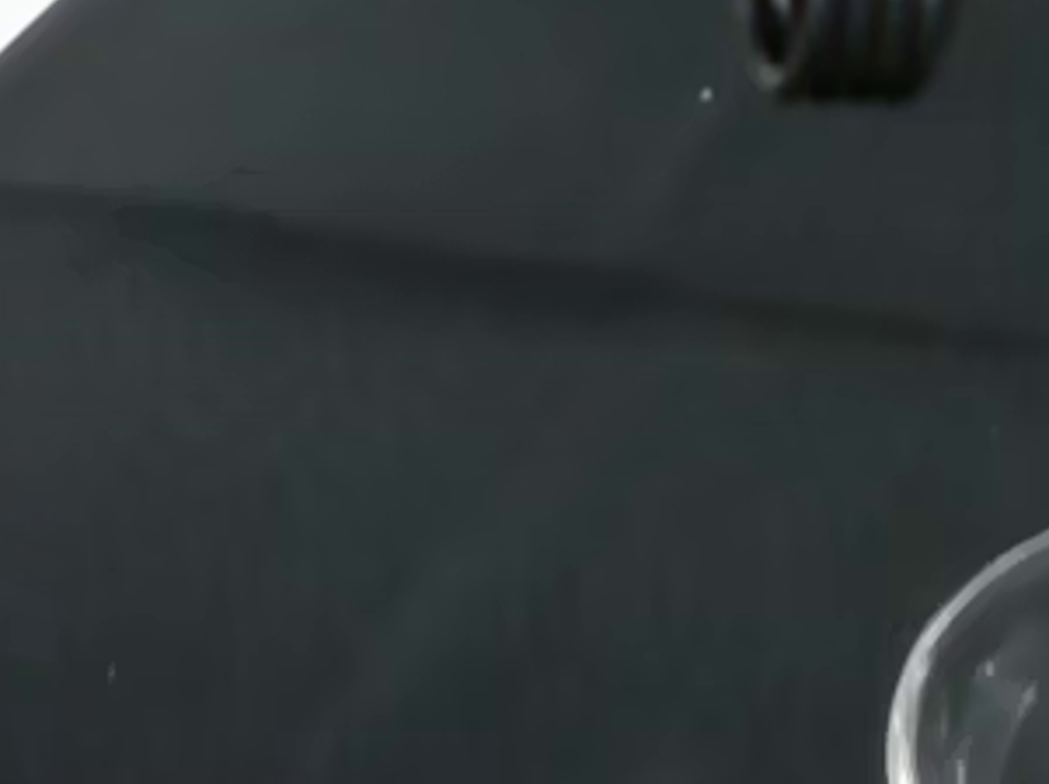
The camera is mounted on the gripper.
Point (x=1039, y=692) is 8.1 cm above the table.
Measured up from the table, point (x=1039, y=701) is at 8.0 cm.
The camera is 29.3 cm above the table.
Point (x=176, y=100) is 0.0 cm above the table.
